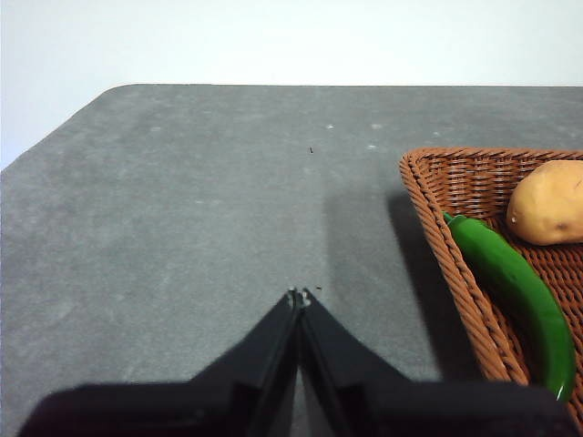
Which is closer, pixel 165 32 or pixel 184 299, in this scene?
pixel 184 299

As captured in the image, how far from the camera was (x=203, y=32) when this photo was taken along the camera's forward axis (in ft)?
2.253

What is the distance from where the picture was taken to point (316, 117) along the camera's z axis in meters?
0.603

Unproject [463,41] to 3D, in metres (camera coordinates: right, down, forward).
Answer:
(0.279, -0.302, 0.705)

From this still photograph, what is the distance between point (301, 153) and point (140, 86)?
393mm

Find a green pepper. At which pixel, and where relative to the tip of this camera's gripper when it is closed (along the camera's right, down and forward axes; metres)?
(515, 295), offset (0.131, 0.017, 0.131)

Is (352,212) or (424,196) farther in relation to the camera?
(352,212)

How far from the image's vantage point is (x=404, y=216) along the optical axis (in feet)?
1.276

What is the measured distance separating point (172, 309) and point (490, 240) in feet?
0.735

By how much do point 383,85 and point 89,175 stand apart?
1.690 ft

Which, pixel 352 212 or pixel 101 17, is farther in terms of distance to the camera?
pixel 101 17

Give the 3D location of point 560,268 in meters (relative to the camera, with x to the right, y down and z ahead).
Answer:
(0.193, 0.036, 0.307)

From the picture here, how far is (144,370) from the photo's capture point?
248mm

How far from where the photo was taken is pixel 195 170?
46.1 centimetres

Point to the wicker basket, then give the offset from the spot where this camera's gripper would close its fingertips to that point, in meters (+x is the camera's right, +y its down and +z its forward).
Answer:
[428, 195], offset (0.092, -0.047, 0.173)

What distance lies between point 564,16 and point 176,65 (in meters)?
0.656

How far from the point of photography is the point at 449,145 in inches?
20.66

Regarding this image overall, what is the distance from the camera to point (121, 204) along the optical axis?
0.401m

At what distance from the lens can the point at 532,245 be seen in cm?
33.0
